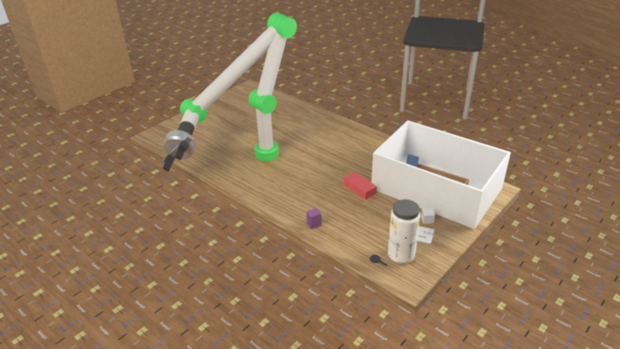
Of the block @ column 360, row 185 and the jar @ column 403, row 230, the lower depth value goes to the jar.
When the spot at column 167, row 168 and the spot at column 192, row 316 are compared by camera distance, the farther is the spot at column 192, row 316.
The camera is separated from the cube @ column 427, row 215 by 1.4 m.
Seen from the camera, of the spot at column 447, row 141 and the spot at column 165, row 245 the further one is the spot at column 165, row 245.
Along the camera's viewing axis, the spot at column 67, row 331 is 2.1 m out.
